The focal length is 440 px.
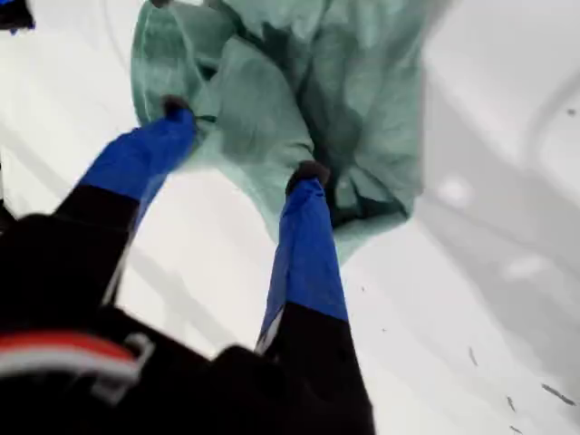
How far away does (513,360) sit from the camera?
0.818 ft

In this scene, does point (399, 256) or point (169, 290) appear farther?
point (169, 290)

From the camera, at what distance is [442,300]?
0.262 meters

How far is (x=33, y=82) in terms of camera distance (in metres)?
0.462

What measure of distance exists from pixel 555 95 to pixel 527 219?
0.059 m

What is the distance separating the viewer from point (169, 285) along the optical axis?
1.430ft

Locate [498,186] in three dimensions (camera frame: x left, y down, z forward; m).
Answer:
(-0.102, -0.015, 0.216)

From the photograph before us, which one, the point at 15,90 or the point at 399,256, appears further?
the point at 15,90

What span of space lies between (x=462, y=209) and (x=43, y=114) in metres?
0.439

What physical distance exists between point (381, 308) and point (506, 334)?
7.4cm

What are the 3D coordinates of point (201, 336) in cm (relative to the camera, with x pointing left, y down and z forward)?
(8.2, 11.4, 42.8)

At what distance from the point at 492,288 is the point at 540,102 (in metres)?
0.102

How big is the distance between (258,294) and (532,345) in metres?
0.194

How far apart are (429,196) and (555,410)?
0.138m

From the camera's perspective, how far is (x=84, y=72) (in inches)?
15.41

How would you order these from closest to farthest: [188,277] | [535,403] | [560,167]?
[560,167]
[535,403]
[188,277]

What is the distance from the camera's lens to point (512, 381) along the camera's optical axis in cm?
25.3

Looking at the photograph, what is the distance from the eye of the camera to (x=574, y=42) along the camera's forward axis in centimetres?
17.5

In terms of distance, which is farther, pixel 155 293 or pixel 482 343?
pixel 155 293

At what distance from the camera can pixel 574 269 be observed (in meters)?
0.215

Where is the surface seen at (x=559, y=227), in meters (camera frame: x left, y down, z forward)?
(-0.127, 0.005, 0.209)

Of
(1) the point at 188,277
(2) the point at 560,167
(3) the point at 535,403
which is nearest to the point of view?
(2) the point at 560,167

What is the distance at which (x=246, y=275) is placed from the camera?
35.9 centimetres
